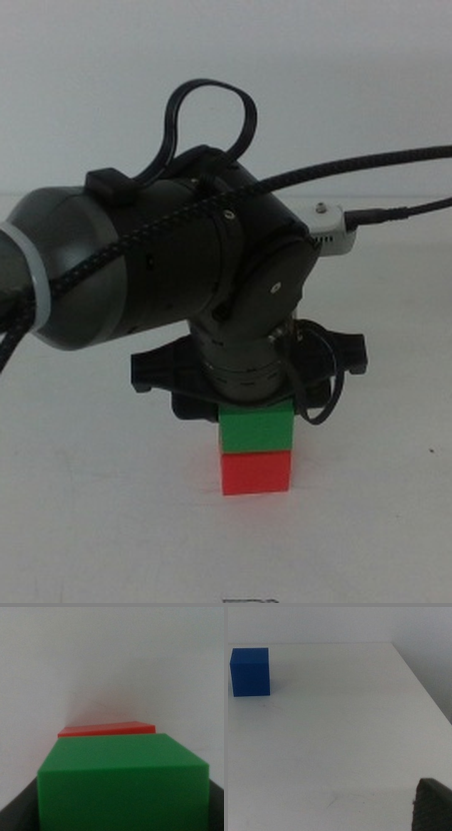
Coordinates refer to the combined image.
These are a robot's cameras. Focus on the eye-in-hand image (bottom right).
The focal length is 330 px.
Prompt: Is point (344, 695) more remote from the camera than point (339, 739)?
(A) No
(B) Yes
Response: B

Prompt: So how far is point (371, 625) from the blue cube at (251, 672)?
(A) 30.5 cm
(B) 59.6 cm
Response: A

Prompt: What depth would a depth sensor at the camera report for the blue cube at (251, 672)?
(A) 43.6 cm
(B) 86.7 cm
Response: A

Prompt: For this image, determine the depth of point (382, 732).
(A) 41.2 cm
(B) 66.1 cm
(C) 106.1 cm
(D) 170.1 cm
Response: A

